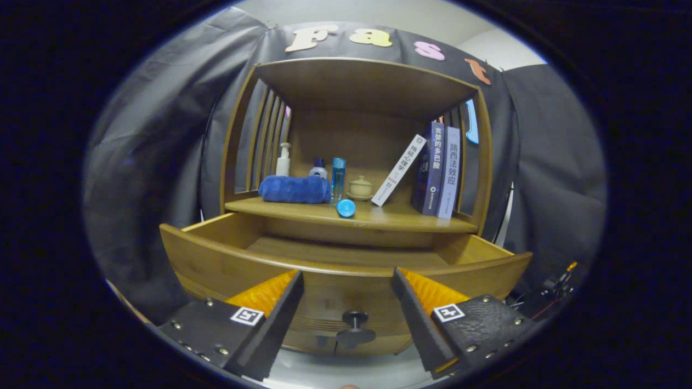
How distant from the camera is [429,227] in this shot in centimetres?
29.8

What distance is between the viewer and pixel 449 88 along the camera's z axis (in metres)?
0.32

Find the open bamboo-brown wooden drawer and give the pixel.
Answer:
[345,270]

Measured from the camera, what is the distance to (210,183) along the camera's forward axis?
57.6 centimetres

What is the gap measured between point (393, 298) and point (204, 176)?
785 mm

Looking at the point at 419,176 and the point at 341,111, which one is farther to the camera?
the point at 341,111

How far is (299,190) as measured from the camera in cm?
39.3

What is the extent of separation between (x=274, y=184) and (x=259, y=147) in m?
0.15

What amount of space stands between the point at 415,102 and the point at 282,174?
49.0cm

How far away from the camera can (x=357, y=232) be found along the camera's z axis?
0.44 m

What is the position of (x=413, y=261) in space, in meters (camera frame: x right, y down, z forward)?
(0.152, 0.172, 0.360)

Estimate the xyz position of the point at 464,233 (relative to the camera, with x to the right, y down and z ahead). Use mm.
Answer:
(254, 93, 316)

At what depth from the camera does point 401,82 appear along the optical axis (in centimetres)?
35.3

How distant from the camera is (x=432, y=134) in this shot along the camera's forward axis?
1.270 feet

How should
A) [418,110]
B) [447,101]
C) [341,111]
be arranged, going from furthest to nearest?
[341,111]
[418,110]
[447,101]

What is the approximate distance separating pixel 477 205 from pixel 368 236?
0.28 meters

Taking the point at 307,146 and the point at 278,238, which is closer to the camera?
the point at 278,238

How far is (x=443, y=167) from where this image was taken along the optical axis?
1.242 feet
